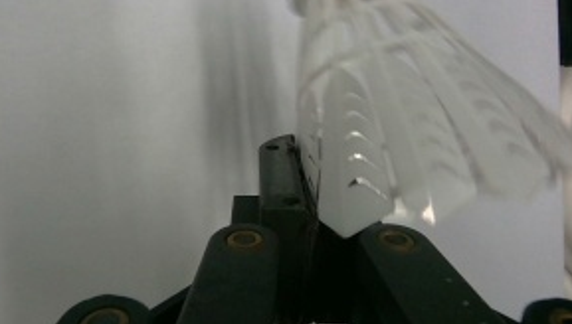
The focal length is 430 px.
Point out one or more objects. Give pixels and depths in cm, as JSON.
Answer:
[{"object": "shuttlecock", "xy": [400, 107], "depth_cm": 8.0}]

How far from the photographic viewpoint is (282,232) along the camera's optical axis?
0.08 m

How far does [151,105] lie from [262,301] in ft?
0.38

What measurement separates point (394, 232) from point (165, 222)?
10.6 cm

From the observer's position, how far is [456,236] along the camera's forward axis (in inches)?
7.45

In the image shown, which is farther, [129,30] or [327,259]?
[129,30]

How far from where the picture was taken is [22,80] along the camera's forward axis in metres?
0.15

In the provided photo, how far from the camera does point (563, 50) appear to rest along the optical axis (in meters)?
0.21

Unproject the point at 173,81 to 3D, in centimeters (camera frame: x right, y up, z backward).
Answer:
(-4.3, 3.0, -16.0)

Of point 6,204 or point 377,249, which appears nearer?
point 377,249

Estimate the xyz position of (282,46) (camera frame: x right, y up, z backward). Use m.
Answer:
(-0.002, 0.045, -0.167)

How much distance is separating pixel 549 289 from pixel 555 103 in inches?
3.27

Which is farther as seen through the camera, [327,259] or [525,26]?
[525,26]

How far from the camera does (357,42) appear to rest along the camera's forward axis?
8.1 centimetres

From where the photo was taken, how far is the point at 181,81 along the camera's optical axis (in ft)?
0.53

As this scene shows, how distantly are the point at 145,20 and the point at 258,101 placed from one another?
5.2 cm

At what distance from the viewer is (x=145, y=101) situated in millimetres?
159

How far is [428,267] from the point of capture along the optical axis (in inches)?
2.80
